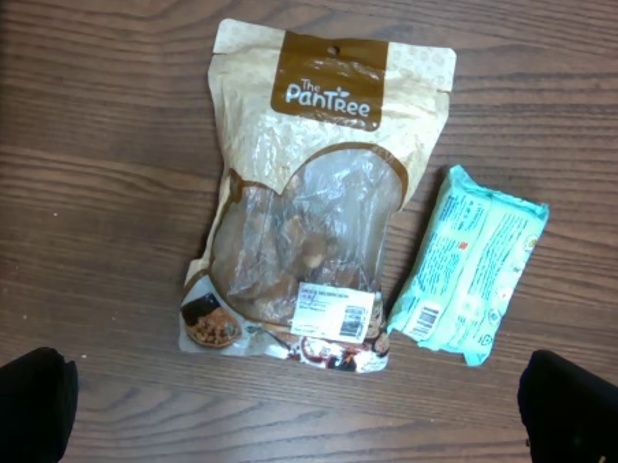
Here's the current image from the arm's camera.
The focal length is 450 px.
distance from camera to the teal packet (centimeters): 29.2
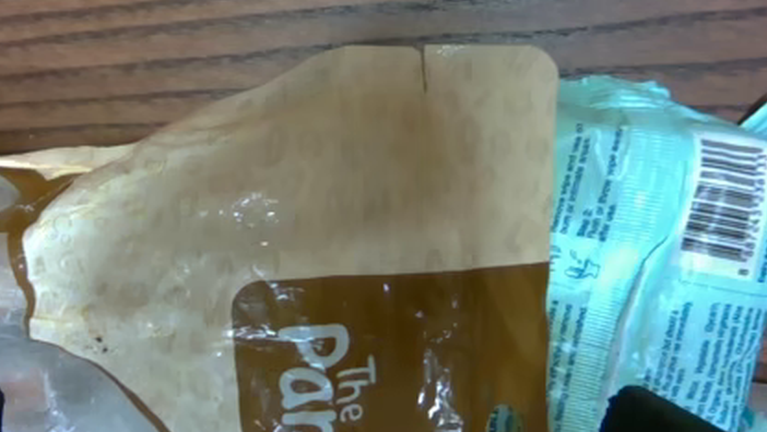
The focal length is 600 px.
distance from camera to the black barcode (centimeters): 12.0
